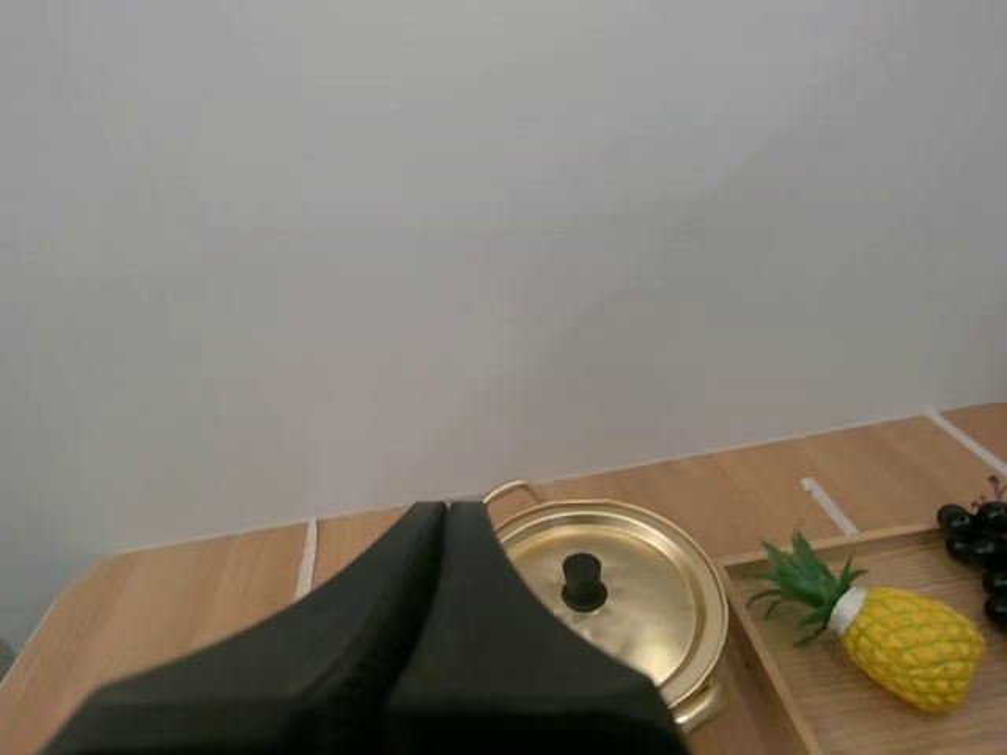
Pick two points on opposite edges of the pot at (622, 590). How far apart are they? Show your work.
Actual size ~ 15.7 cm
Edges: (541, 504), (718, 661)
Size in pixels = sqrt((718 - 541)**2 + (661 - 504)**2) = 237 px
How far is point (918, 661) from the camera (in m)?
0.33
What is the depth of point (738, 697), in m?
0.38
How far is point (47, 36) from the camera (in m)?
0.36
